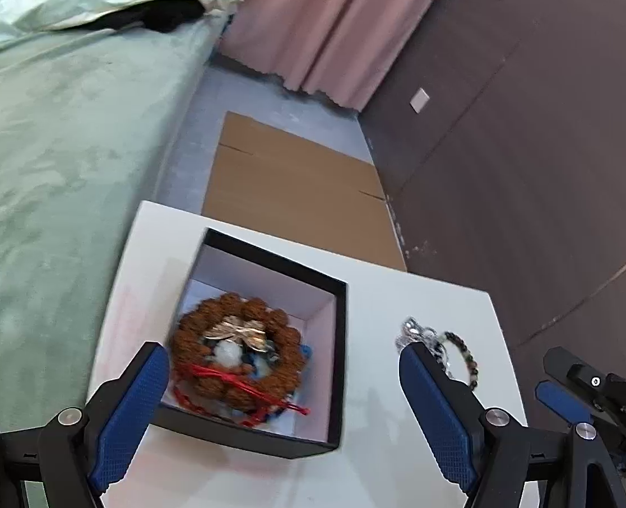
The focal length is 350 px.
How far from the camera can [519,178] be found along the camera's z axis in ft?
2.52

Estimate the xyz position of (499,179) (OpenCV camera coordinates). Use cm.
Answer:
(51.3, -20.0, 83.0)

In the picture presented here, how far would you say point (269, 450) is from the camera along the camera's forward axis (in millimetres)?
176

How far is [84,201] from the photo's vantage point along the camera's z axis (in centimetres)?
23.1

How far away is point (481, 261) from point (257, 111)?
0.99 m

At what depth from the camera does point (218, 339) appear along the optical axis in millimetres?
199

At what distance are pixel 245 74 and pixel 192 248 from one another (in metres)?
1.47

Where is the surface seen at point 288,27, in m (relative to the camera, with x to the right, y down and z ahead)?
(-0.084, -0.966, 1.245)

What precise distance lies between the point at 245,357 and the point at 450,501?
0.717 ft

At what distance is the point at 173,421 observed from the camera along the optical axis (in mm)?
149

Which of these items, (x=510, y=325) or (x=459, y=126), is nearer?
(x=510, y=325)

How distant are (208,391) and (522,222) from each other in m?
0.82

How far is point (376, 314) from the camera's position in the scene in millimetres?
310

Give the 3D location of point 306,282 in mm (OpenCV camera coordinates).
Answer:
(-4, 19, 230)

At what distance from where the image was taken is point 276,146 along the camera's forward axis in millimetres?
1188

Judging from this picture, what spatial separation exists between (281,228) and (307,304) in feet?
2.34

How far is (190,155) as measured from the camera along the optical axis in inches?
37.64

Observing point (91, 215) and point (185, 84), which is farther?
point (185, 84)

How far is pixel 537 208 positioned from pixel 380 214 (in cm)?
60.6

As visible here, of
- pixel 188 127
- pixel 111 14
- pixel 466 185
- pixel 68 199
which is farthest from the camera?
pixel 188 127

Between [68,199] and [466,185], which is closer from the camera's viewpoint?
[68,199]

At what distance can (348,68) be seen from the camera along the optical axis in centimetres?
140.7

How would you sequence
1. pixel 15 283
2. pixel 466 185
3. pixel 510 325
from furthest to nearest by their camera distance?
pixel 466 185
pixel 510 325
pixel 15 283
